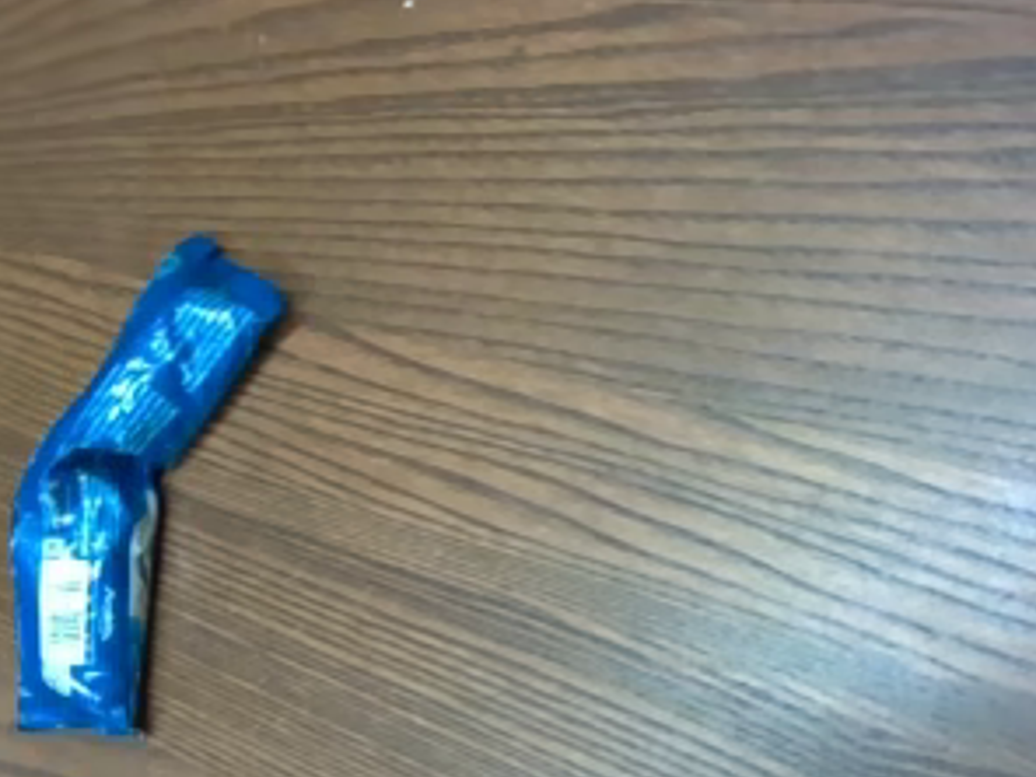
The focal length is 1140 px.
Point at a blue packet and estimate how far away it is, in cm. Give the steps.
Position in the image: (85, 502)
Opposite edges: (37, 730), (205, 237)
Size in pixels = sqrt((205 - 37)^2 + (730 - 237)^2) = 521 px
Real size: about 19.3 cm
Depth = focal length * real size / size in pixels = 1140 * 19.3 / 521 = 42.2 cm
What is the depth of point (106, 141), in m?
0.46
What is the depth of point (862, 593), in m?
0.31
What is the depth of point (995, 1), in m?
0.31
